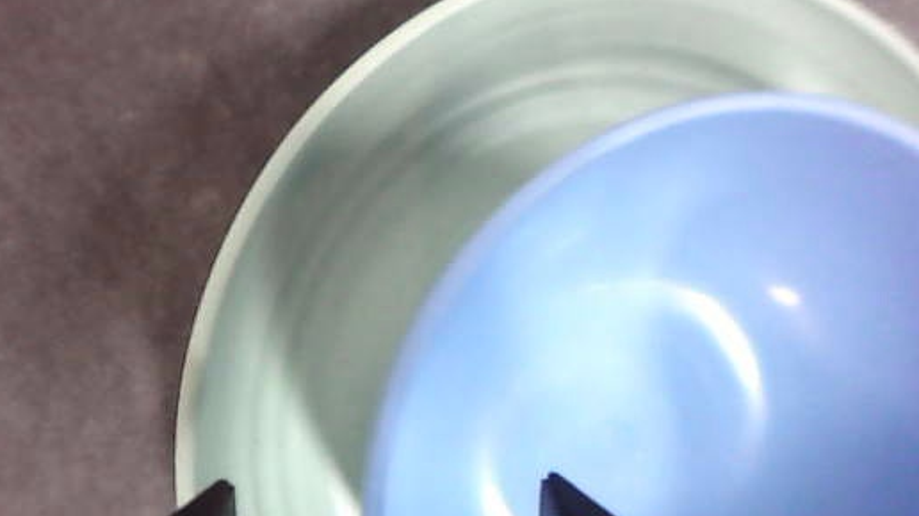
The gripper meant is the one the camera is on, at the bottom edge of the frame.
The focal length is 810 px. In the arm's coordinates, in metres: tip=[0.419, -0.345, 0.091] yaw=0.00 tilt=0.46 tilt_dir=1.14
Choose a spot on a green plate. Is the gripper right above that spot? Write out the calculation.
Green plate: pixel (558, 48)
Going straight down, the gripper lands at: (392, 497)
Offset right in the image ≈ 0.043 m
Offset up in the image ≈ 0.087 m
Image right, in the arm's axes = (cos(yaw), sin(yaw)) = (cos(0.00), sin(0.00)) = (1.000, 0.000)
Image up, in the arm's axes = (-sin(yaw), cos(yaw)) = (0.000, 1.000)
Move = offset right · image right + offset up · image up = 0.043 · (1.000, 0.000) + 0.087 · (0.000, 1.000) = (0.043, 0.087) m
Target = tip + move = (0.419, -0.345) + (0.043, 0.087) = (0.462, -0.258) m
Length of the move = √(0.043² + 0.087²) = 0.097 m
Lined up (within 0.02 m)? 0.097 ≥ 0.02, so no
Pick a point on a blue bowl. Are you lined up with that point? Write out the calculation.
Blue bowl: pixel (695, 322)
Going straight down, the gripper lands at: (392, 497)
Offset right in the image ≈ 0.077 m
Offset up in the image ≈ 0.029 m
Image right, in the arm's axes = (cos(yaw), sin(yaw)) = (cos(0.00), sin(0.00)) = (1.000, 0.000)
Image up, in the arm's axes = (-sin(yaw), cos(yaw)) = (0.000, 1.000)
Move = offset right · image right + offset up · image up = 0.077 · (1.000, 0.000) + 0.029 · (0.000, 1.000) = (0.077, 0.029) m
Target = tip + move = (0.419, -0.345) + (0.077, 0.029) = (0.496, -0.316) m
Length of the move = √(0.077² + 0.029²) = 0.082 m
Lined up (within 0.02 m)? 0.082 ≥ 0.02, so no
